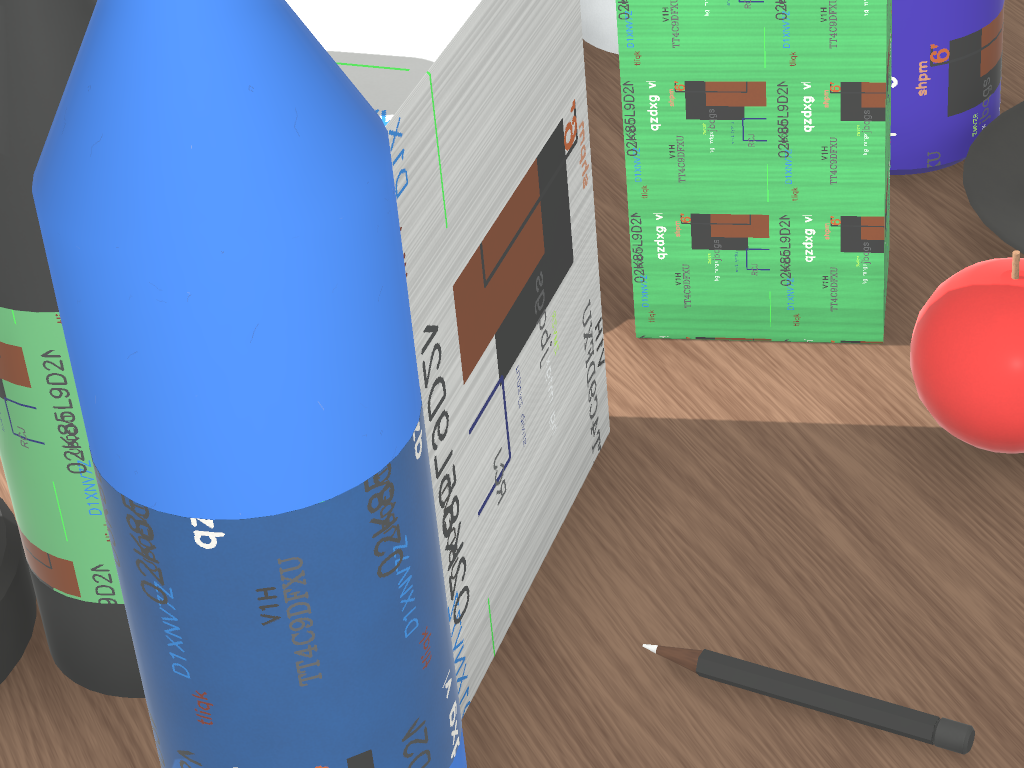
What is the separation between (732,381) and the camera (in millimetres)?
898

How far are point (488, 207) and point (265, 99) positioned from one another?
0.566ft

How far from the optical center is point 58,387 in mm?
709

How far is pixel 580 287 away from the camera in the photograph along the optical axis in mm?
819

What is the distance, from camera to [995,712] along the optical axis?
29.22 inches

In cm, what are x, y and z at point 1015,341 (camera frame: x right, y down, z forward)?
(16.9, -1.4, 80.7)

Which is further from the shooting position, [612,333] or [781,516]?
[612,333]

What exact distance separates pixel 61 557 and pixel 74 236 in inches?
8.30

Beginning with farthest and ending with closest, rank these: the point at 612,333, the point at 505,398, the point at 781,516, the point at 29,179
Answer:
1. the point at 612,333
2. the point at 781,516
3. the point at 505,398
4. the point at 29,179

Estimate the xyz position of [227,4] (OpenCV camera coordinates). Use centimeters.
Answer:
(-6.5, -8.7, 55.0)

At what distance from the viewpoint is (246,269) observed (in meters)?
0.56

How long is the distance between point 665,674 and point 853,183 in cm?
20.8

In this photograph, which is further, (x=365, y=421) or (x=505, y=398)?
(x=505, y=398)

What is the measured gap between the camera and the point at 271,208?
1.823 ft

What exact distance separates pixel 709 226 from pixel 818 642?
18.5 cm

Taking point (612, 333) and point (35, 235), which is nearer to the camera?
point (35, 235)

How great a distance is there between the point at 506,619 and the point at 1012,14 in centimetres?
47.8

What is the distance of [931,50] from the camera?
0.97 metres

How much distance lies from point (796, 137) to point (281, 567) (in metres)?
0.33

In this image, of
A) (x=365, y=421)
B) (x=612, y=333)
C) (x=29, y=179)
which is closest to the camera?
(x=365, y=421)

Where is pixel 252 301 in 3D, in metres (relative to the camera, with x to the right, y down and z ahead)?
(-0.061, -0.019, 0.563)

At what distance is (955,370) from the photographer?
81.7 centimetres

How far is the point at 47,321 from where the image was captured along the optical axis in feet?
2.28
